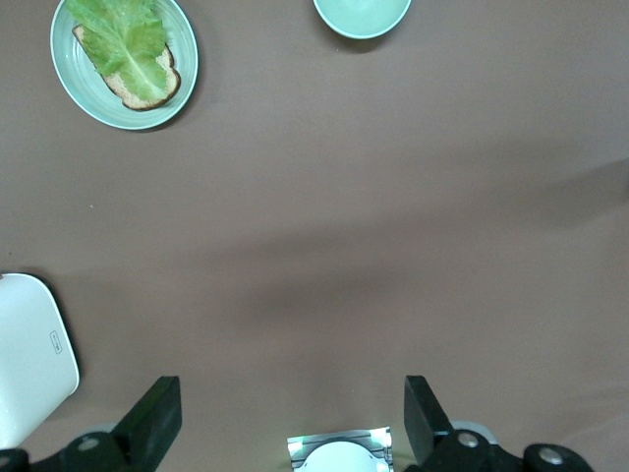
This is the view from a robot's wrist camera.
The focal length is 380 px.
> How far back from the lens is the surface at 444,385?
~0.694 m.
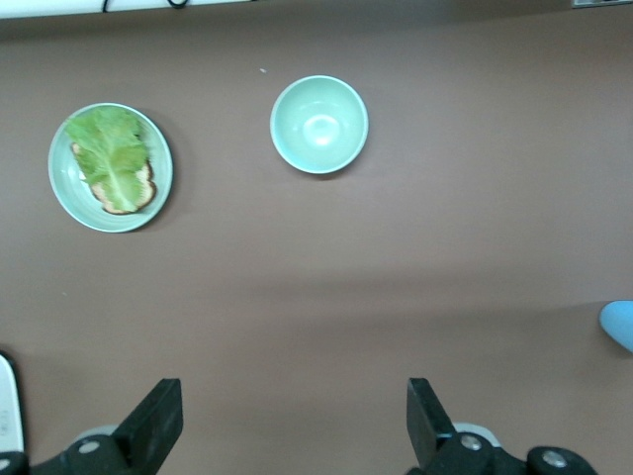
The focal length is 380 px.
> How far back from the lens is the surface at 501,57?
~0.557 m.
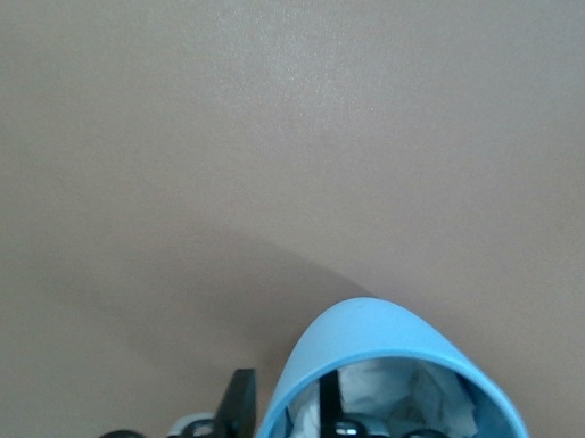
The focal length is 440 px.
> How far back from the lens is the surface at 312,310?
~0.222 m.
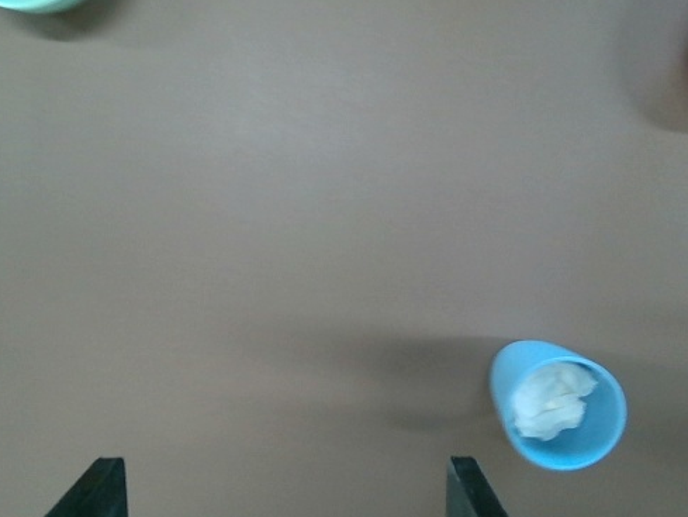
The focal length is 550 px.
> How far back from the lens is the surface at 657,420?
~0.468 m.
